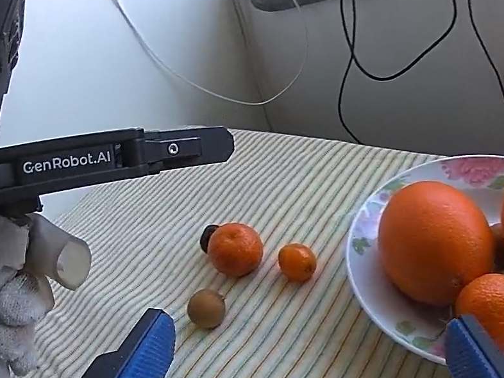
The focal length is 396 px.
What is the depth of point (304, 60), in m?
0.59
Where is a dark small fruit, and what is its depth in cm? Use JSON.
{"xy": [208, 234], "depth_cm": 30.0}
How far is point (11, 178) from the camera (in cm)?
11.0
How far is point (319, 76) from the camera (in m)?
0.59
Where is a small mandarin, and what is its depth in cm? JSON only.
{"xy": [492, 310], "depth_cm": 15.4}
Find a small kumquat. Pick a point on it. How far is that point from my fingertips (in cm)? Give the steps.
Where the fingertips would meet: pixel (309, 320), depth ≈ 12.9 cm
Small kumquat: pixel (296, 262), depth ≈ 26.0 cm
Forward = object depth − fingertip depth = 26.0 − 12.9 = 13.1 cm
Right of the fingertips ≈ -0.7 cm
Down from the fingertips ≈ -0.3 cm
Distance = √(forward² + right² + down²) = √(13.1² + (-0.7)² + (-0.3)²) = 13.1 cm
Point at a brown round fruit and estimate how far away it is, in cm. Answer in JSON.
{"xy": [206, 308], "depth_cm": 24.1}
